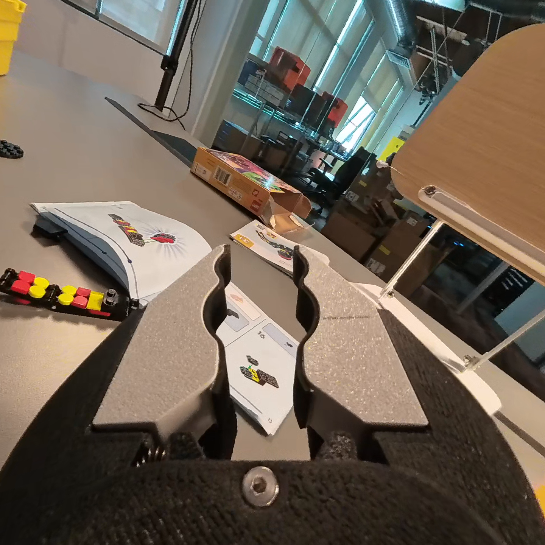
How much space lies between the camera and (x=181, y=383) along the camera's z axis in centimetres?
7.1

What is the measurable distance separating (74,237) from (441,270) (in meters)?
5.440

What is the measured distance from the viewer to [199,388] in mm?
69

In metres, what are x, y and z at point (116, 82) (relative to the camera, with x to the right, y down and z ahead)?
(-1.447, -1.764, 2.798)

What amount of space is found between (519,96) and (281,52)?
4.202 metres

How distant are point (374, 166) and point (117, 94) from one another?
375.4 centimetres

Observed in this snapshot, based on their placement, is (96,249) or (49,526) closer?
(49,526)

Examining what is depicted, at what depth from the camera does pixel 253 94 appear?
145.19 inches

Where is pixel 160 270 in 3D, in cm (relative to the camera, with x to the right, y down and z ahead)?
(-9.0, -0.2, 24.2)

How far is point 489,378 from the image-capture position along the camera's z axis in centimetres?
45.1

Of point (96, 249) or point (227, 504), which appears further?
point (96, 249)

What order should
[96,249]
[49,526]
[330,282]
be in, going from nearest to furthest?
[49,526], [330,282], [96,249]

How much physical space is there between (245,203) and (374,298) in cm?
25.1

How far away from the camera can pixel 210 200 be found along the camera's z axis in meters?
0.467

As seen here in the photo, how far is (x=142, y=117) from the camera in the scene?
661 millimetres

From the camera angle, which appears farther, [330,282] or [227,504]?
[330,282]

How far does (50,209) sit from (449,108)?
453mm

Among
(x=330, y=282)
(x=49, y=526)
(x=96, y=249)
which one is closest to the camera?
(x=49, y=526)

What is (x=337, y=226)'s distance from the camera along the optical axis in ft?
9.640

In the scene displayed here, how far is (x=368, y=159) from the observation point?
12.794ft

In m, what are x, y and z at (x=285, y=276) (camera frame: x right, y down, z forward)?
(0.016, 0.004, 0.387)

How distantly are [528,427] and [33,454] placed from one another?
0.510 meters

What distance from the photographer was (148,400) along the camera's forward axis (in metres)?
0.067
